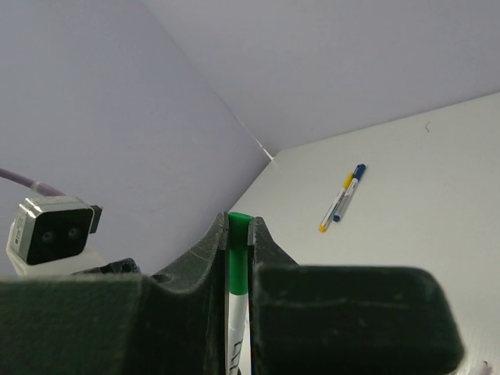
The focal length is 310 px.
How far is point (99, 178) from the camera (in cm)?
72.7
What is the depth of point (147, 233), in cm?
78.0
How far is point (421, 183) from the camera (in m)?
0.452
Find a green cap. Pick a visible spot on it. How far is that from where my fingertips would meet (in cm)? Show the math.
Where the fingertips would meet: at (249, 220), depth ≈ 14.9 cm
Green cap: at (238, 220), depth ≈ 14.3 cm
Forward = object depth - fingertip depth = 14.3 - 14.9 = -0.6 cm
Right of the fingertips ≈ -0.5 cm
Down from the fingertips ≈ 0.0 cm
Total distance = √(forward² + right² + down²) = √((-0.6)² + (-0.5)² + 0.0²) = 0.8 cm
